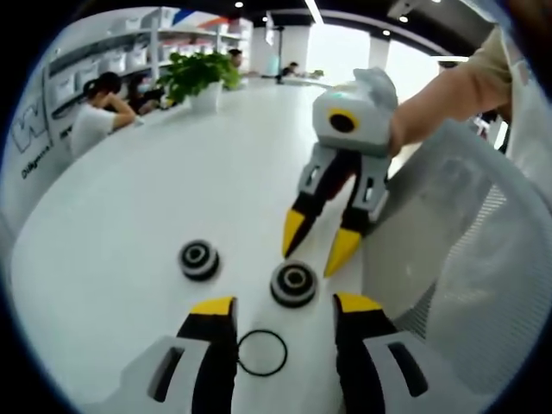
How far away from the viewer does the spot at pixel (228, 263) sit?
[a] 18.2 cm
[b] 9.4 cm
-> a
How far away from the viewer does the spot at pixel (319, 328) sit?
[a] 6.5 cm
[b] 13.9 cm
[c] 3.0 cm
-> b
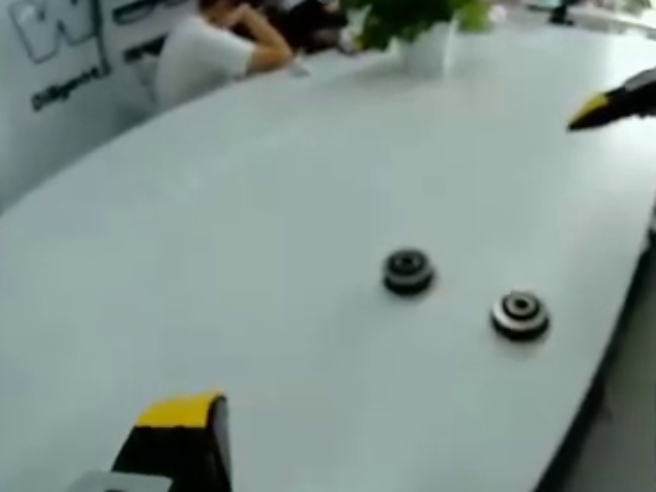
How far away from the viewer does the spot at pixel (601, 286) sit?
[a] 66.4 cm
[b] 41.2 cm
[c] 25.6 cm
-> c
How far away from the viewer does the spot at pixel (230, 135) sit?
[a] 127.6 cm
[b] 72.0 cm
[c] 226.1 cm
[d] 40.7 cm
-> b
